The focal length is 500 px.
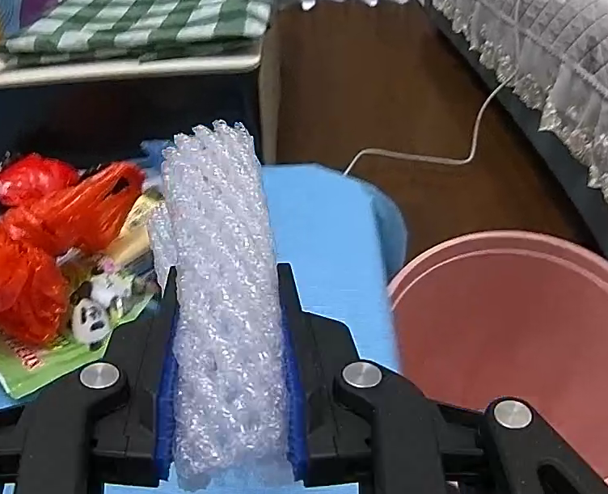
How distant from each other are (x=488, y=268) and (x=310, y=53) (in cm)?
126.2

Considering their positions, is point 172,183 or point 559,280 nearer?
point 172,183

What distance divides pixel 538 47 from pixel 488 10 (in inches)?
11.00

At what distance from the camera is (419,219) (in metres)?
0.870

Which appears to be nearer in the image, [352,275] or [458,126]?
[352,275]

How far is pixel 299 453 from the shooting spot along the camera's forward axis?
2.94 inches

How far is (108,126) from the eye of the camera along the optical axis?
411 mm

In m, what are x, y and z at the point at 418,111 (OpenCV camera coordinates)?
(0.288, -0.322, 1.173)

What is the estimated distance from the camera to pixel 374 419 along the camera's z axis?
0.077 metres

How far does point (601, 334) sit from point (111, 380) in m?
0.439

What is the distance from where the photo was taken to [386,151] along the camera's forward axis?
1.033m

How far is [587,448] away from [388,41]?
1.490 m

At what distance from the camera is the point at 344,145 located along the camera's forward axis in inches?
41.60

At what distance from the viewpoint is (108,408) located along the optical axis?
0.246 feet

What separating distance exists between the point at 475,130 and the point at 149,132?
89.2 cm

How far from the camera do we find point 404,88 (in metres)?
1.286

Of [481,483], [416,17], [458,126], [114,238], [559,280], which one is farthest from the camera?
[416,17]

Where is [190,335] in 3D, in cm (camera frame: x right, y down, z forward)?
(-2.3, 1.8, 9.9)

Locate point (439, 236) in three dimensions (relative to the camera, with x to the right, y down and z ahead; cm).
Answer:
(23.2, -1.3, 83.2)

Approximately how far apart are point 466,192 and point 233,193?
0.861m

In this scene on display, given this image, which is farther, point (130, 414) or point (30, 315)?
point (30, 315)

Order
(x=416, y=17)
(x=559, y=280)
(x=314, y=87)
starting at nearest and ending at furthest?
(x=559, y=280), (x=314, y=87), (x=416, y=17)

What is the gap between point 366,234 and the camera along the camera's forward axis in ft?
1.240
